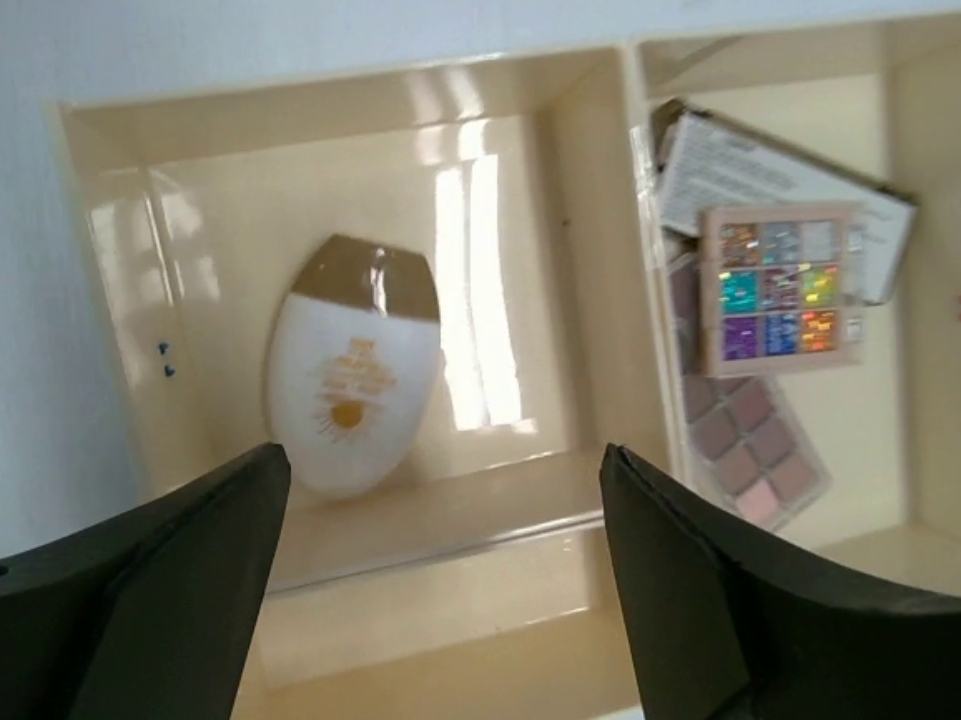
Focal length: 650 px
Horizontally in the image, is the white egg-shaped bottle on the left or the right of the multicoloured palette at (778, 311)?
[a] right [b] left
[b] left
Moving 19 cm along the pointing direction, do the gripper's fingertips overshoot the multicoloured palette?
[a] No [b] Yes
[b] Yes
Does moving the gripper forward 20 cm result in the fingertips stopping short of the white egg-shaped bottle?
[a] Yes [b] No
[b] No
